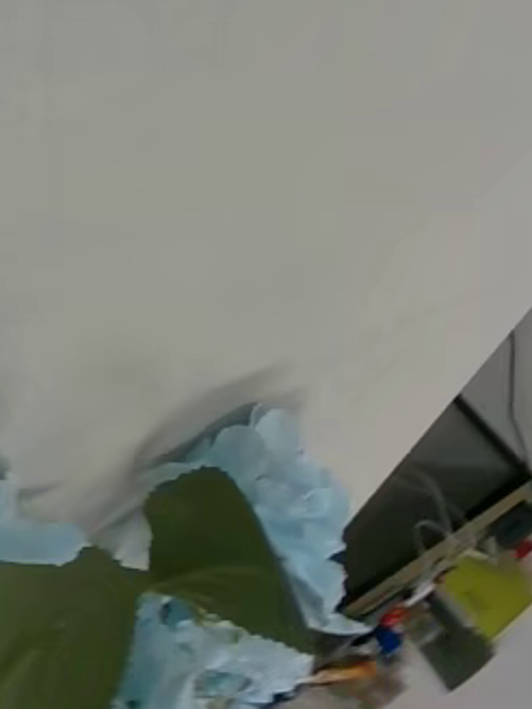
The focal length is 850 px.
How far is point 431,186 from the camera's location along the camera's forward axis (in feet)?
1.036

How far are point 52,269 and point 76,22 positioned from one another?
67 millimetres

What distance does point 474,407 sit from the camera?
2.532m

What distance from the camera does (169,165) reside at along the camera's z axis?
0.203 metres

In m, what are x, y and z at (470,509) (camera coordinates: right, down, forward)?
(0.611, 0.468, 2.658)

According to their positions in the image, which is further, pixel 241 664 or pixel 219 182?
pixel 241 664

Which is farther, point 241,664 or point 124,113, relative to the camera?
point 241,664

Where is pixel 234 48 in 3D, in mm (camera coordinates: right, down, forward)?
(-7, -68, 187)

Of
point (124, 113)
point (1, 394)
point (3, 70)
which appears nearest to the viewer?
point (3, 70)

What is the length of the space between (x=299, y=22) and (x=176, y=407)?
16.0 cm

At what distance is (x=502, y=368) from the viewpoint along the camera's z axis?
242.5 centimetres

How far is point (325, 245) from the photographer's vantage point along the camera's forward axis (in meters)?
0.295

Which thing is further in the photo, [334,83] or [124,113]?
[334,83]

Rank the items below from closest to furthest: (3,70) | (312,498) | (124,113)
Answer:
(3,70) < (124,113) < (312,498)

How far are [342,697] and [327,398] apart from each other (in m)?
2.731

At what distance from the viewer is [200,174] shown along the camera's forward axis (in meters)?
0.214

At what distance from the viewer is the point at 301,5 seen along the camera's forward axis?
191 millimetres

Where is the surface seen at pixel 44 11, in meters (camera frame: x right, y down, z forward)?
(-0.039, -0.060, 0.145)

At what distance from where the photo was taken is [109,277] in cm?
22.2

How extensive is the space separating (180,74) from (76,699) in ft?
0.592

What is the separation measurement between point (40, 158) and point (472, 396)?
8.023 feet

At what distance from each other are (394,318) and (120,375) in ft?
0.575

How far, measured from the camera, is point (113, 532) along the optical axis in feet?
1.245
